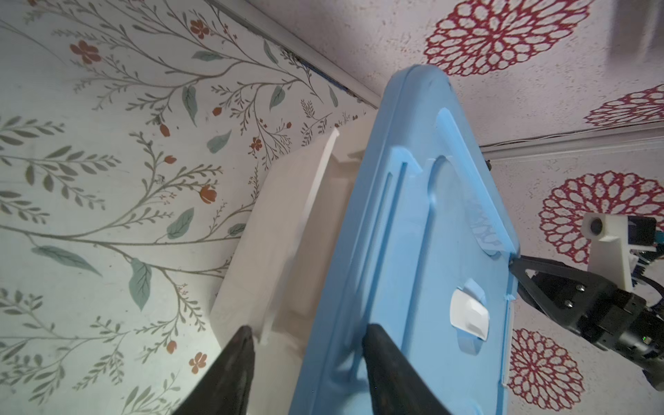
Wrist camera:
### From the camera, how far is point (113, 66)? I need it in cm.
I'd estimate 18.1 centimetres.

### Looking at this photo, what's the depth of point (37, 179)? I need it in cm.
Point (37, 179) sits about 15.4 centimetres away.

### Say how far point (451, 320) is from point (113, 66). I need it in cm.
My estimate is 30.9 centimetres.

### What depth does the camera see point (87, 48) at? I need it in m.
Looks like 0.171 metres.

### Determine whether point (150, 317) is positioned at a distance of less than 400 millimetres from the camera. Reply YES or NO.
YES

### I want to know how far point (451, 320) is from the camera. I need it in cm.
Roughly 16.1 centimetres.

